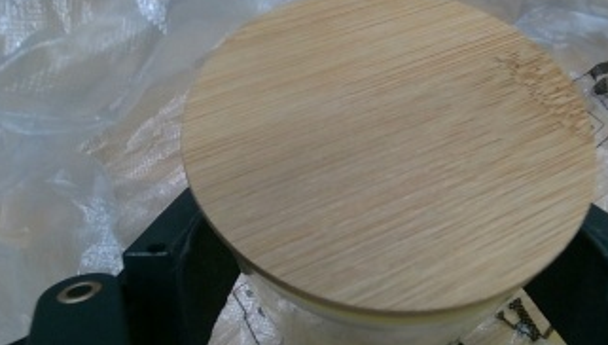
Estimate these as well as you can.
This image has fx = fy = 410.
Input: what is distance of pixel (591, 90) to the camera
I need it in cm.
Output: 21.4 cm
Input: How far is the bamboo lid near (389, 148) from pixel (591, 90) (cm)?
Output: 21.6 cm
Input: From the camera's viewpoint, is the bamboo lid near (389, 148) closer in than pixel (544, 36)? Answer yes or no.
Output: yes
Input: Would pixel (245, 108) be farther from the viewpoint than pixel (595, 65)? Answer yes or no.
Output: no
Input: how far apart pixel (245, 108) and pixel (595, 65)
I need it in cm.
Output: 24.0 cm
